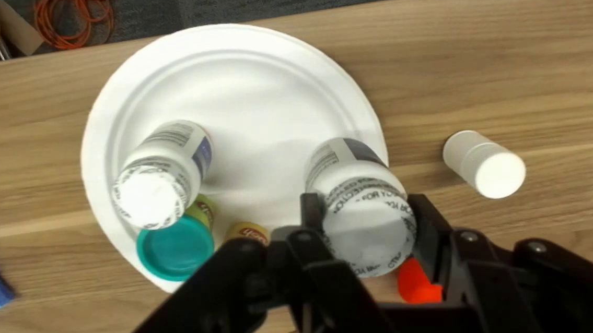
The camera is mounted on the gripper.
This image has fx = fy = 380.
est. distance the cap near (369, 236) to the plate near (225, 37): 15.9 cm.
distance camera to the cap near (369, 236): 15.7 cm.
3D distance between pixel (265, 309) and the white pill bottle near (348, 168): 7.5 cm.
